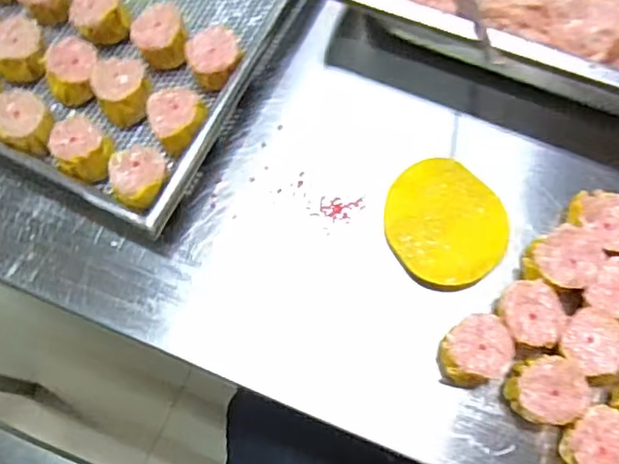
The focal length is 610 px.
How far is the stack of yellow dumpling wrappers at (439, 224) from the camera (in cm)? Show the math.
Edge pixels: (446, 157), (446, 289)
Real size ≈ 8.5 cm
Size in pixels = 289 − 157 = 132 px
Distance = focal length × real size ÷ size in pixels = 610 × 8.5 ÷ 132 = 39.3 cm
